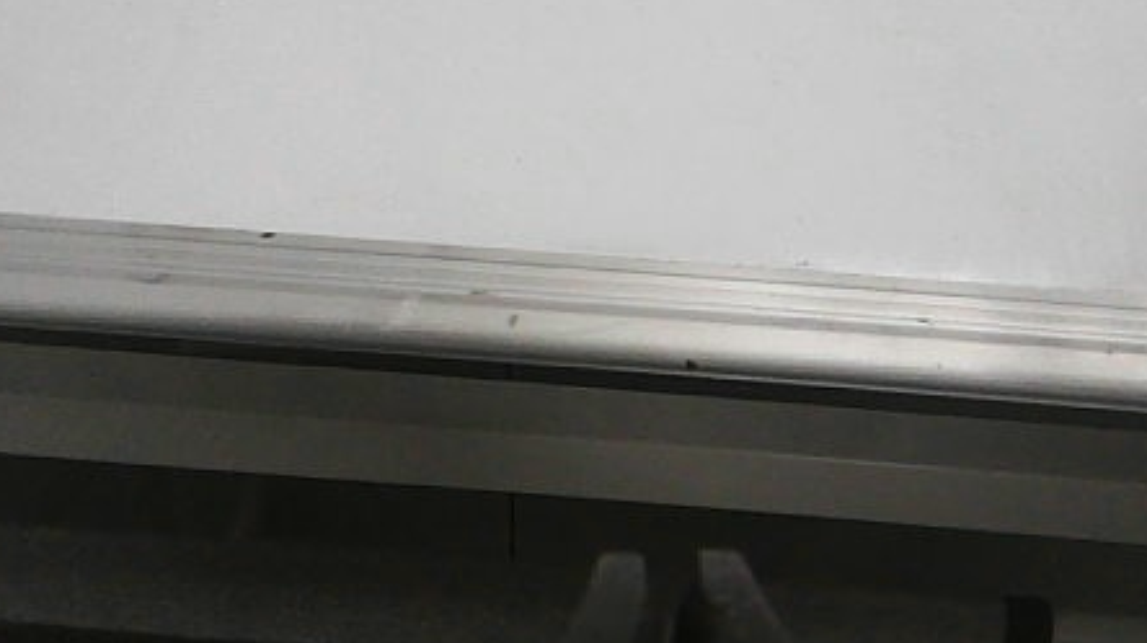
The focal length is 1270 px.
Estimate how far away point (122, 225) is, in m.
0.242
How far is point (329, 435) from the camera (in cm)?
25.8
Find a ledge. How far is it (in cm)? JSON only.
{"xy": [672, 324], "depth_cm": 23.6}
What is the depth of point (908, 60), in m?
0.238
